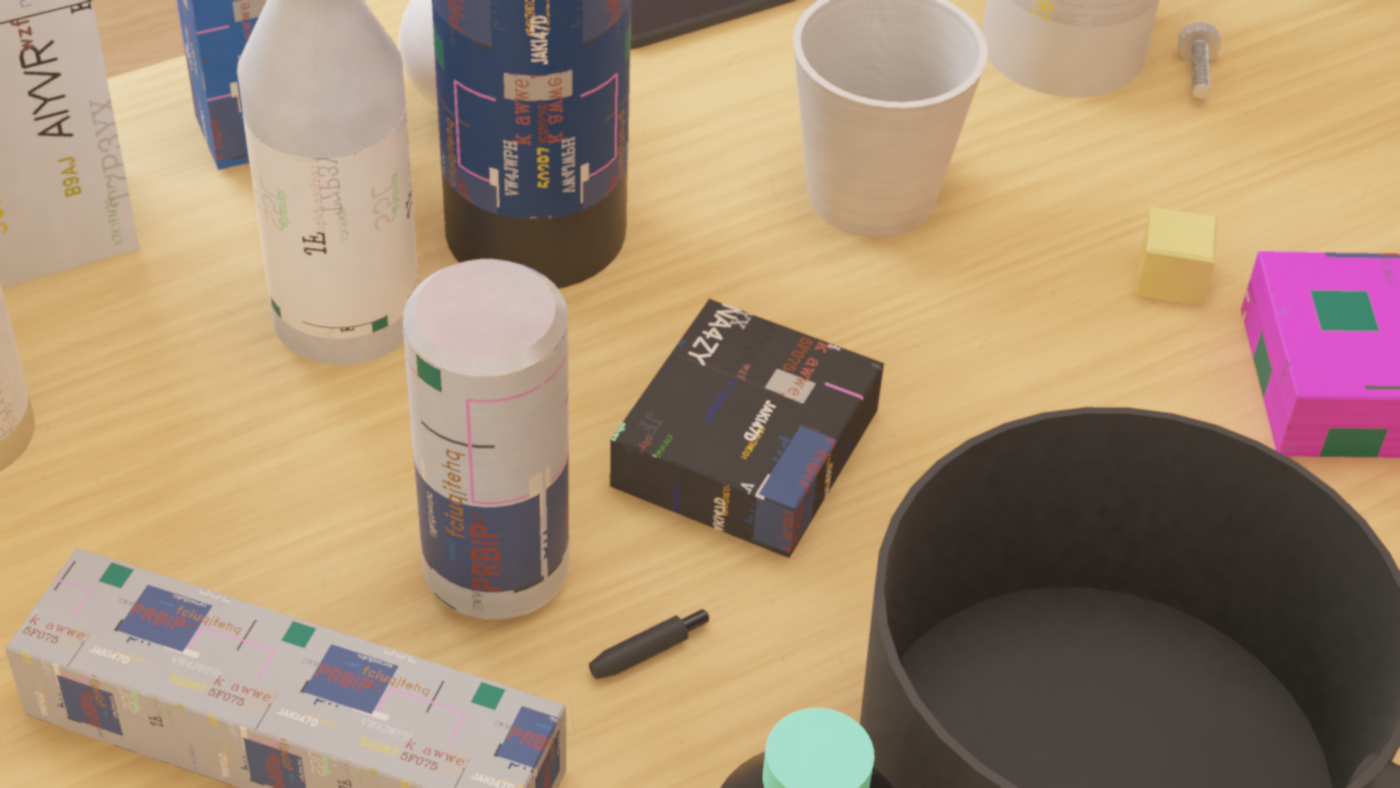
In camera coordinates, the cup at column 881, row 142 has a depth of 91.3 centimeters.
As far as I can tell, the bolt at column 1199, row 53 is 103.5 centimeters from the camera.
From the viewpoint of this photo, the box at column 266, row 692 is 74.6 centimeters away.
Seen from the camera, the spot at column 21, row 693 lies at a depth of 77.2 centimeters.
